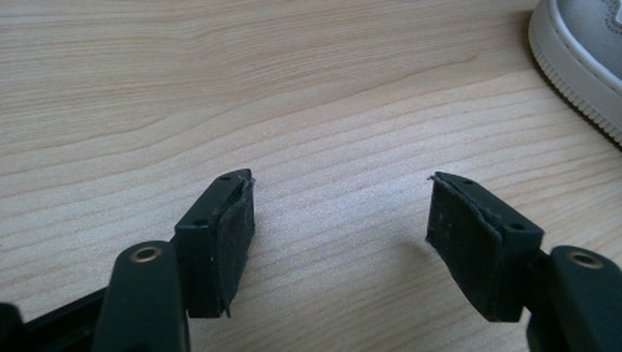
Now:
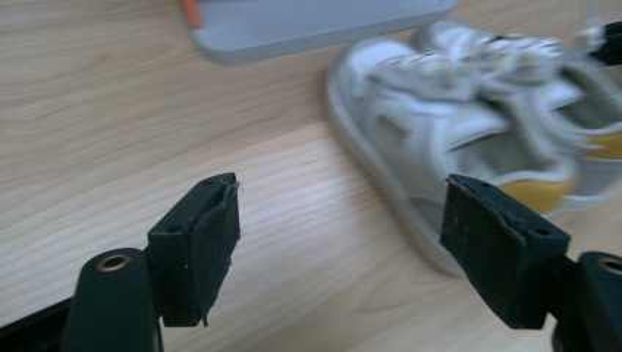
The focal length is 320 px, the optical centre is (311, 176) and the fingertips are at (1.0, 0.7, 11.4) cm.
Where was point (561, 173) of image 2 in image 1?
out of view
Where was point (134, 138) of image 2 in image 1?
[308, 67]
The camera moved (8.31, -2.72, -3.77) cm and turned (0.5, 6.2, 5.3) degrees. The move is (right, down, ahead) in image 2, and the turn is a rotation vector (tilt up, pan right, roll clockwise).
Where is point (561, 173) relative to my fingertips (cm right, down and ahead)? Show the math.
In image 1: out of view, so can't triangulate
Estimated depth: about 11.9 cm
Right of the camera = (x - centre x) * depth / focal length = (561 - 311) * 11.9 / 320 = 9.3 cm
Down from the camera = (y - centre y) * depth / focal length = (173 - 176) * 11.9 / 320 = -0.1 cm
From the fingertips = (right, down, depth) - fingertips = (9.3, -0.1, 11.9) - (1.0, 0.7, 11.4) = (8.3, -0.8, 0.5) cm
Would closing now pinch that exact spot? no
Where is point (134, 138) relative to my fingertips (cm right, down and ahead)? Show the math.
In image 1: (308, 67)
Lens distortion: small
Without the rotation = (308, 67) rotated by (-0.5, -6.2, -5.3) degrees = (263, 72)
Shift in x = 263 - 134 = 129 px
Pixels from centre = 263 - 311 = -48 px
Depth = (focal length * move right - pixels from centre * move ahead) / shift = (320 * 8.31 - (-48) * (-3.77)) / 129 = (2659.2 - 180.96) / 129 = 2478.24 / 129 = 19.2 cm
Right of the camera = (x - centre x) * depth / focal length = (134 - 311) * 19.2 / 320 = -10.6 cm
Down from the camera = (y - centre y) * depth / focal length = (138 - 176) * 19.2 / 320 = -2.3 cm
From the fingertips = (right, down, depth) - fingertips = (-10.6, -2.3, 19.2) - (1.0, 0.7, 11.4) = (-11.6, -3.0, 7.8) cm
Would closing now pinch that exact spot? no
